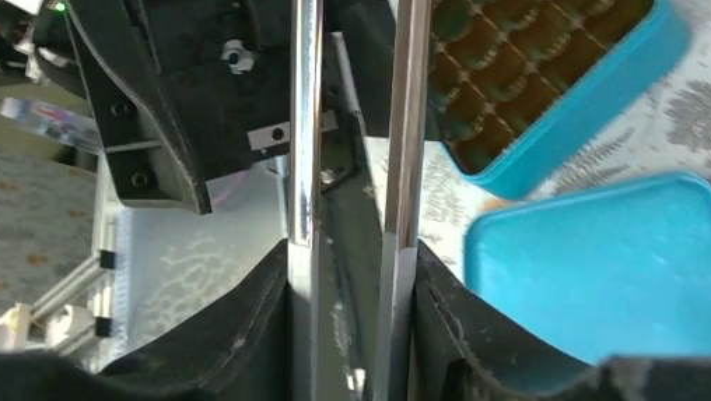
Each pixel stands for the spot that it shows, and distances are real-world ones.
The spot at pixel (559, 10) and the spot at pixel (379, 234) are 246mm apart.
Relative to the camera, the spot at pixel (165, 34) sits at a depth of 268mm.
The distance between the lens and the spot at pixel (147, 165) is 245mm.
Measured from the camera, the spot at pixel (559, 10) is 443mm away.
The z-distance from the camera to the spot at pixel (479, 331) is 86mm.
